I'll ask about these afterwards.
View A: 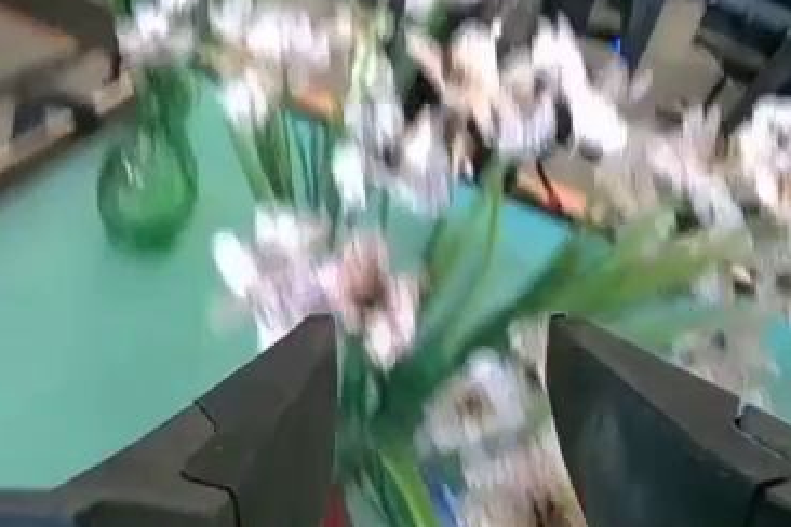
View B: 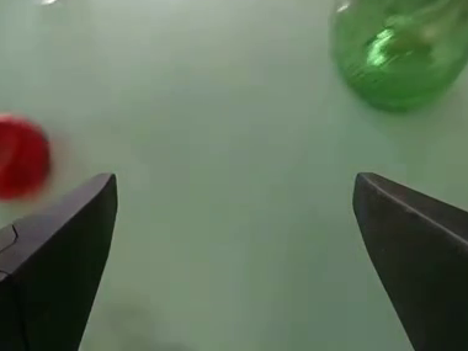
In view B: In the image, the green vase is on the right.
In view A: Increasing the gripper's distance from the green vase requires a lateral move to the right.
